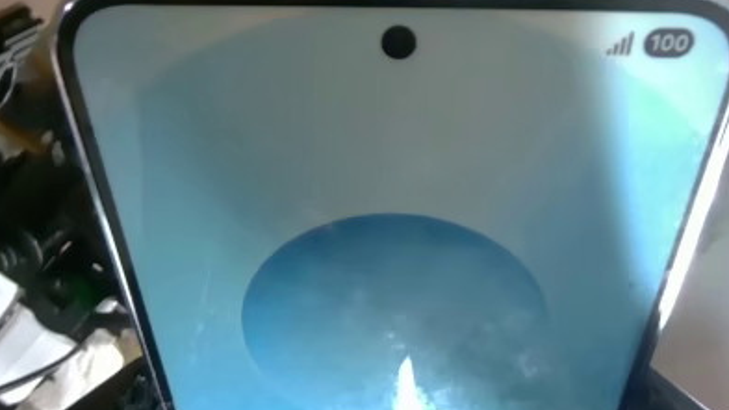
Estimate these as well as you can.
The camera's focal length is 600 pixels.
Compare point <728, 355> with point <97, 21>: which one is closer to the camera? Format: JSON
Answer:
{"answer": "point <97, 21>"}
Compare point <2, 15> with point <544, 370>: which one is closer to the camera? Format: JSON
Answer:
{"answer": "point <544, 370>"}
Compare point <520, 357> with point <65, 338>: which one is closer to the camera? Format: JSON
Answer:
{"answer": "point <520, 357>"}
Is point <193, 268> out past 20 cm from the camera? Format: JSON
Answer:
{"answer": false}
